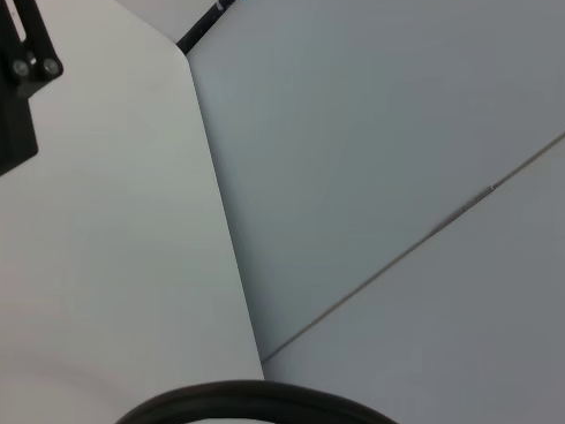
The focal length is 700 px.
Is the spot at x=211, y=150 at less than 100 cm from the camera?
Yes.
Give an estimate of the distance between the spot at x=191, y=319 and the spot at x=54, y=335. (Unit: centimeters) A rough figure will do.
12 cm.
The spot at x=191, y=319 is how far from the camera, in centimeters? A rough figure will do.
47 cm.
